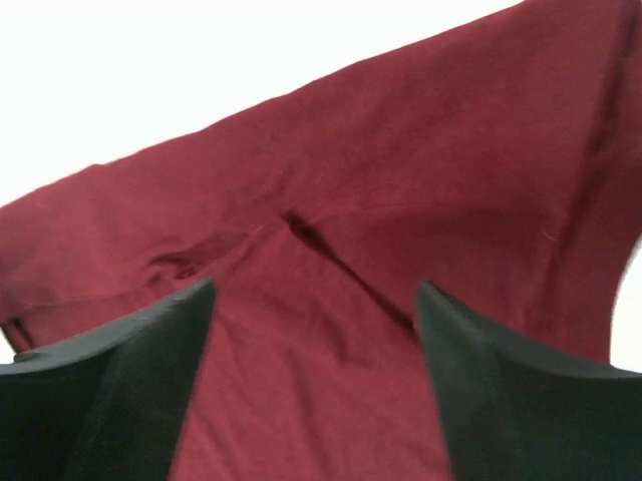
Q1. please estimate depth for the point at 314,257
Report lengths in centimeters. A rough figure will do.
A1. about 22 centimeters

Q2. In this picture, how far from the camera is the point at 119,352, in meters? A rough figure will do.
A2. about 0.08 meters

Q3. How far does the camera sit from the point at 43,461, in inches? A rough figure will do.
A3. about 3 inches

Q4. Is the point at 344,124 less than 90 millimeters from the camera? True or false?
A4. false

